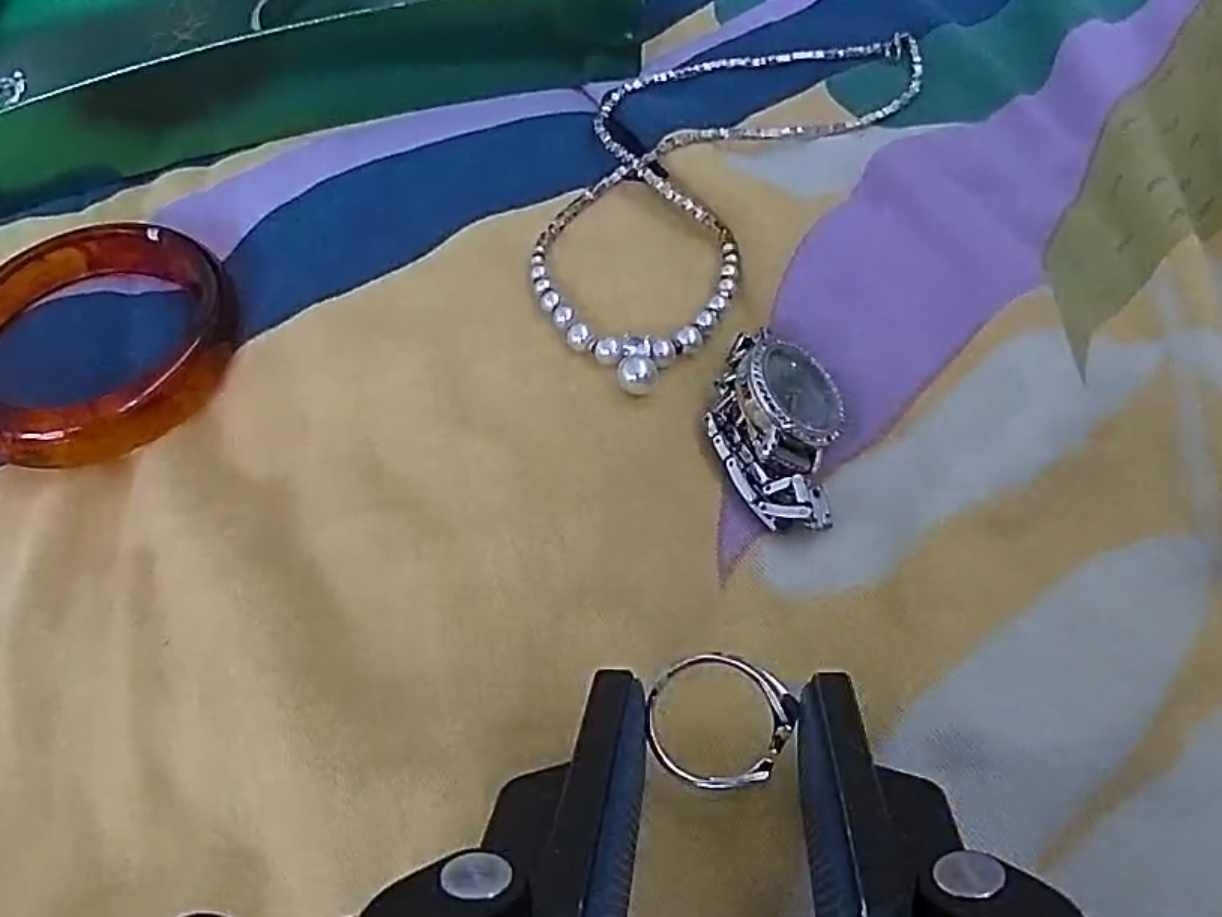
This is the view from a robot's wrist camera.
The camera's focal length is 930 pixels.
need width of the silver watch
2.4 centimetres.

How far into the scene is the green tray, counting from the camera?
28.7 centimetres.

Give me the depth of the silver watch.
17.0 centimetres.

